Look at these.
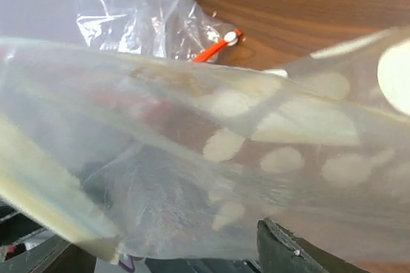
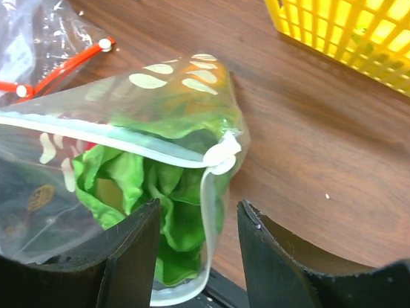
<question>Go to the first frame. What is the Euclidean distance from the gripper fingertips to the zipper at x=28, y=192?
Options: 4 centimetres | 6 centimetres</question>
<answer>6 centimetres</answer>
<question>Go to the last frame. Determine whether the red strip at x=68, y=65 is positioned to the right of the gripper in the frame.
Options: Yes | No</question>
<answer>No</answer>
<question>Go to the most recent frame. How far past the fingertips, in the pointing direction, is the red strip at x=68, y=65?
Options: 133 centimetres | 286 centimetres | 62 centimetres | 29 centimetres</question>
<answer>29 centimetres</answer>
